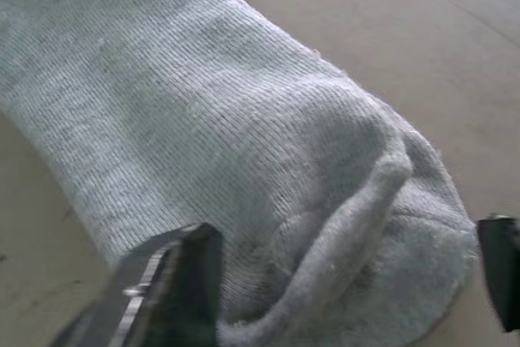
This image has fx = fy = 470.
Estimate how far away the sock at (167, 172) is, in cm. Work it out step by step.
Real size: about 8.1 cm
Edge pixels: (102, 251), (284, 33)
Size in the image = sqrt((284 - 102)^2 + (251 - 33)^2) = 284 px
Depth = focal length * real size / size in the image = 470 * 8.1 / 284 = 13.4 cm
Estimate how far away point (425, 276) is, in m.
0.105
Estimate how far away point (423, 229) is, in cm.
10.7
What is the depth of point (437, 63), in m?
0.130
